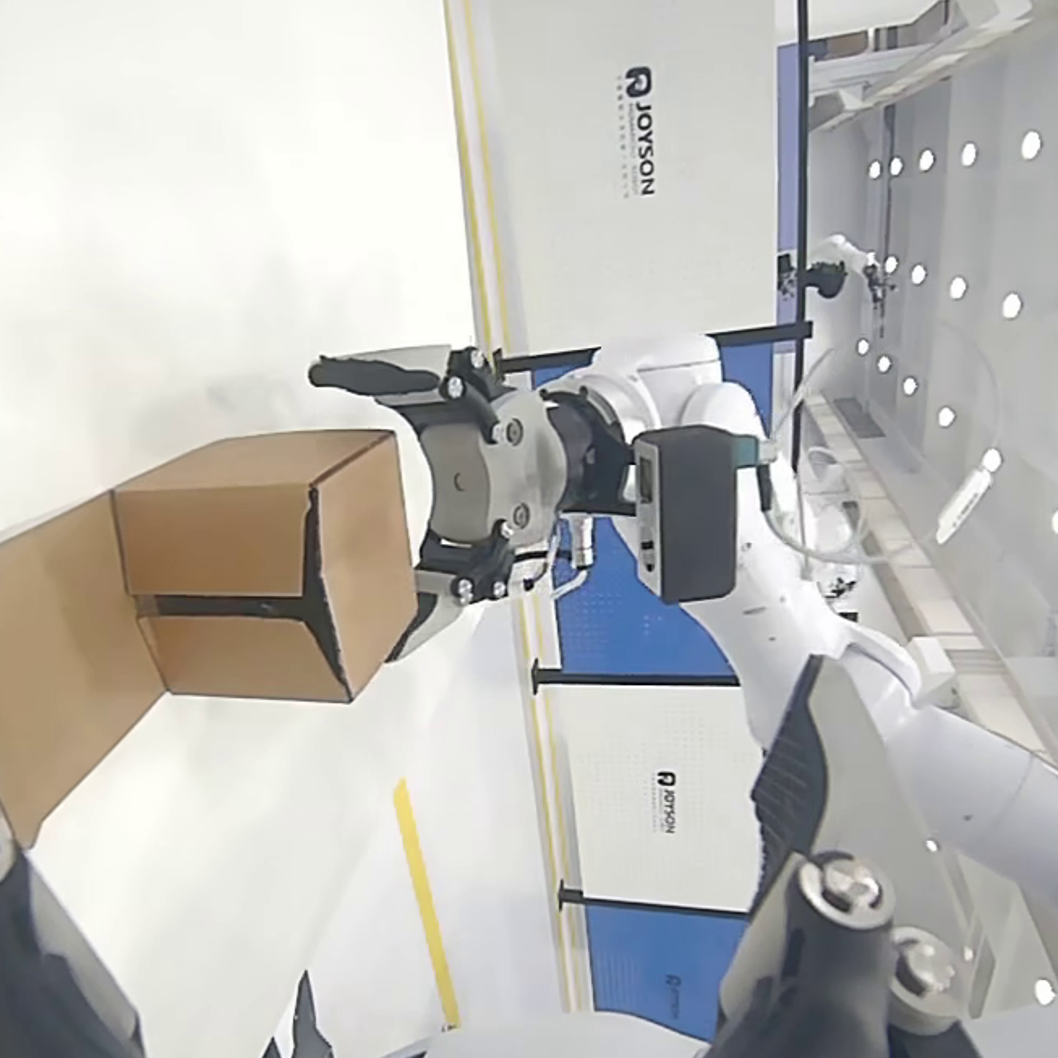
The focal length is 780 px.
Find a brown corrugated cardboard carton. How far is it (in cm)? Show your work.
Pixel: (251, 564)
Edges: (135, 481), (229, 695)
Size in pixels = sqrt((229 - 135)**2 + (695 - 481)**2) = 234 px
True size ~ 8.2 cm
Depth = focal length * true size / size in pixels = 780 * 8.2 / 234 = 27.3 cm
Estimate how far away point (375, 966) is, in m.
1.964
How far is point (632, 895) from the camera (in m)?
3.968
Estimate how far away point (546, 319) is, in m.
2.917
